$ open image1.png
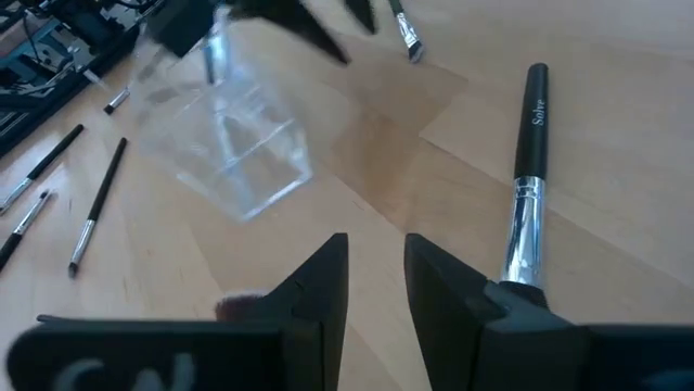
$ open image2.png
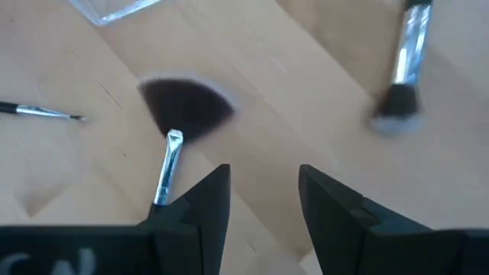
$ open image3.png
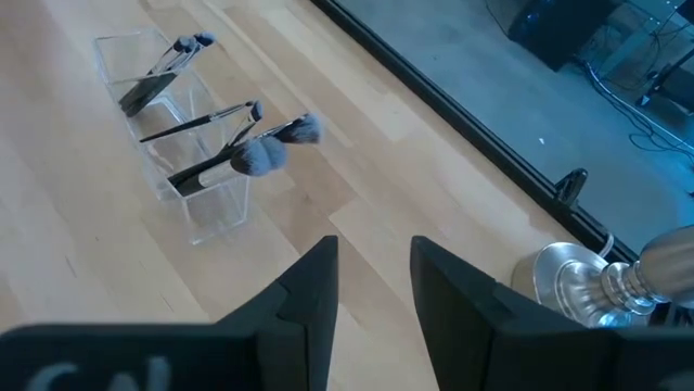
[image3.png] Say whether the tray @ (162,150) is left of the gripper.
Yes.
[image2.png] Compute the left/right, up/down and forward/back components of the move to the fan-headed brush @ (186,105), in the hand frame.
Looks like 44 mm to the left, 23 mm up and 45 mm forward.
